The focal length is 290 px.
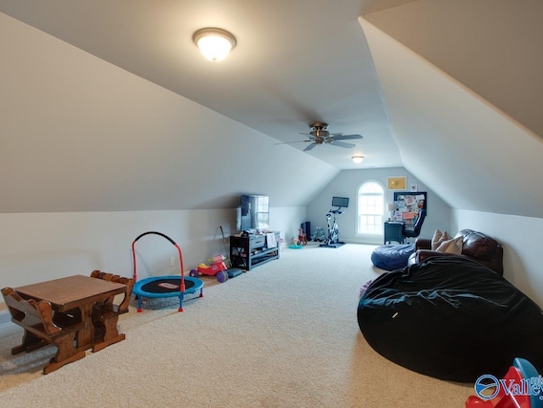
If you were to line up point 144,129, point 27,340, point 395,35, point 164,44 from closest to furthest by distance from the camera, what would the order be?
point 395,35
point 164,44
point 27,340
point 144,129

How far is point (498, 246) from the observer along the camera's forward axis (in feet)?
11.7

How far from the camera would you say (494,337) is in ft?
7.12

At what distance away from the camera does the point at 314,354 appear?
2557mm

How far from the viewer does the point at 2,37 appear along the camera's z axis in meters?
1.86

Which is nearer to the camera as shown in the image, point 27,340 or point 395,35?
point 395,35

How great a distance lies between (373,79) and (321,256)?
4.91 meters

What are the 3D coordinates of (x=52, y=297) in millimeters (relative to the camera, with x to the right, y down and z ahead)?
(-1863, 793, 2384)

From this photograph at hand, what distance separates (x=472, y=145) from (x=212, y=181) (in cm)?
356

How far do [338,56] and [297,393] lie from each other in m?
2.55

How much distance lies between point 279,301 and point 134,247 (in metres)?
2.19

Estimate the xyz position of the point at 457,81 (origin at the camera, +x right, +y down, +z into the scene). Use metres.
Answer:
(1.07, -0.71, 1.70)

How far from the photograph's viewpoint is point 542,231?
258cm

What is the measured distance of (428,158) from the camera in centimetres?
428

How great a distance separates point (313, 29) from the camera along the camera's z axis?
196cm

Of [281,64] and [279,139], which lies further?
[279,139]

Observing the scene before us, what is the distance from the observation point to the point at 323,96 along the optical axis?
317cm

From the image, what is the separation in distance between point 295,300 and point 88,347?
2413 mm

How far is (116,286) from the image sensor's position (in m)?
2.74

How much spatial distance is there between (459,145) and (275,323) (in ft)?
8.46

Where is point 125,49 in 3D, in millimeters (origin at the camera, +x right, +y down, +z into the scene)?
(-1126, -1190, 2181)

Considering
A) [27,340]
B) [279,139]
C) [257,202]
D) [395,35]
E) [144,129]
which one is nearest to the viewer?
[395,35]

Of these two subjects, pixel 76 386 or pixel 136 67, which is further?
pixel 136 67
